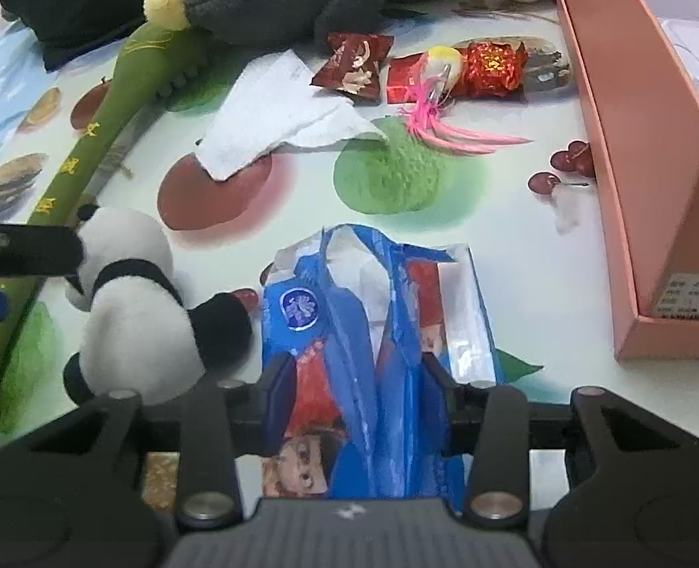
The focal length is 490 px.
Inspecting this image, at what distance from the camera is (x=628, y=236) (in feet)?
0.61

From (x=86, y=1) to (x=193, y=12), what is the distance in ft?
0.95

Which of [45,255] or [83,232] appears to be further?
[83,232]

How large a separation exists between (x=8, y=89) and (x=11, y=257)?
23.83 inches

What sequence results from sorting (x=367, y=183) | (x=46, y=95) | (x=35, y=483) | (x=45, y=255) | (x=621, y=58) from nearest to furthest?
(x=35, y=483), (x=45, y=255), (x=621, y=58), (x=367, y=183), (x=46, y=95)

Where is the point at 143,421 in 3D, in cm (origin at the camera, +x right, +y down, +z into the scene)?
(-4.0, 2.7, 8.7)

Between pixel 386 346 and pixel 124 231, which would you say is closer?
pixel 386 346

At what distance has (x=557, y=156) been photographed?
26.9 centimetres

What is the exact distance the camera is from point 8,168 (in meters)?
0.41

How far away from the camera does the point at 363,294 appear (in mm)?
150

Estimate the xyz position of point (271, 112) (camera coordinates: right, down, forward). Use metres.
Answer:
(-0.057, -0.123, 0.337)

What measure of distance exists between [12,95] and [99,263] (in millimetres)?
519

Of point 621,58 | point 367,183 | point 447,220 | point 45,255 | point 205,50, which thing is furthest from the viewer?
point 205,50

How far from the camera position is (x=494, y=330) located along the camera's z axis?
216 millimetres

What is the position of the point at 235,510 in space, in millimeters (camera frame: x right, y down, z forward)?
(-15, 30, 58)

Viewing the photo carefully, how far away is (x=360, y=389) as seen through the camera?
130 mm

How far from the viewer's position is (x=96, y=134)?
333mm

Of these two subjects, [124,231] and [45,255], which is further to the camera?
[124,231]

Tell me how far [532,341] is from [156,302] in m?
0.17

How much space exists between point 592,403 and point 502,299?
5.66 inches

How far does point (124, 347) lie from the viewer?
0.632 ft

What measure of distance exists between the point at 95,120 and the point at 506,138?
30.9 cm

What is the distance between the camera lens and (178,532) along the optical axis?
0.182ft
